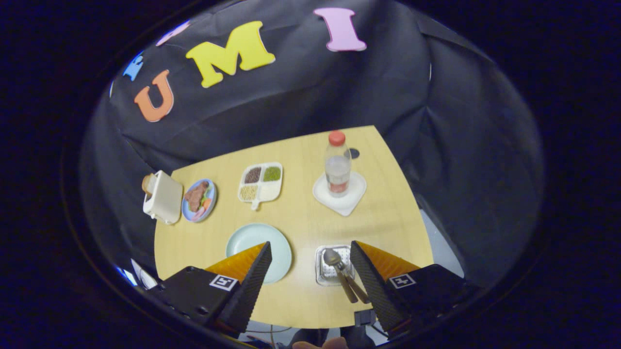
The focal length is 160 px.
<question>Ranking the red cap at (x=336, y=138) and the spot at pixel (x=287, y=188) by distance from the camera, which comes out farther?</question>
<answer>The spot at pixel (x=287, y=188)</answer>
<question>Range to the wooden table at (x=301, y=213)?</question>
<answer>42.8cm</answer>
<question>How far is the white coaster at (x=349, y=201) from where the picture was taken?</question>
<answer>42.2cm</answer>
